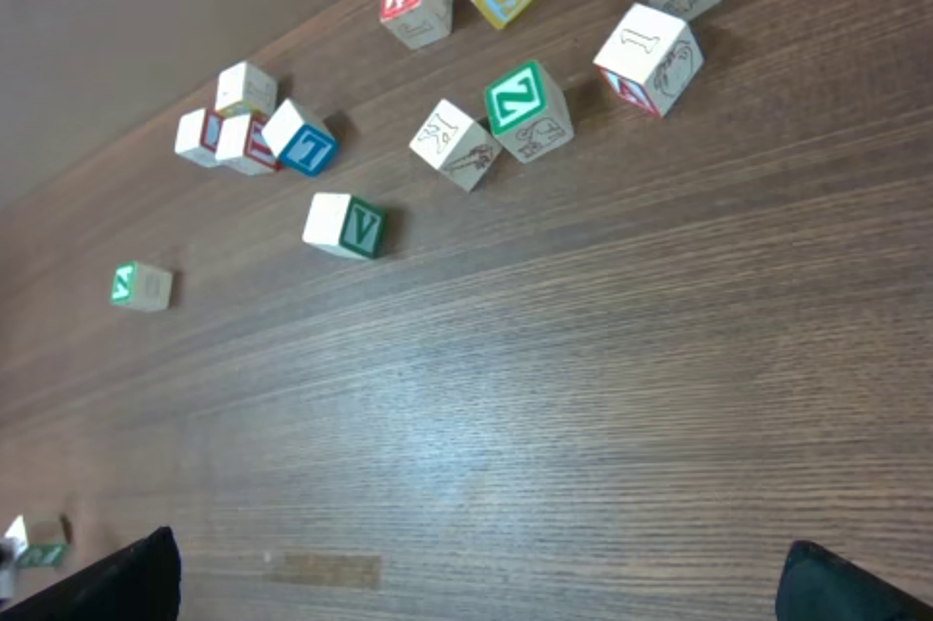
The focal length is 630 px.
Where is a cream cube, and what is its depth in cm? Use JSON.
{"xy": [649, 58], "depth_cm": 25.8}
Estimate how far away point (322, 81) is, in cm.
42.5
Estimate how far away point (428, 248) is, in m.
0.342
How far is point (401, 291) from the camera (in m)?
0.347
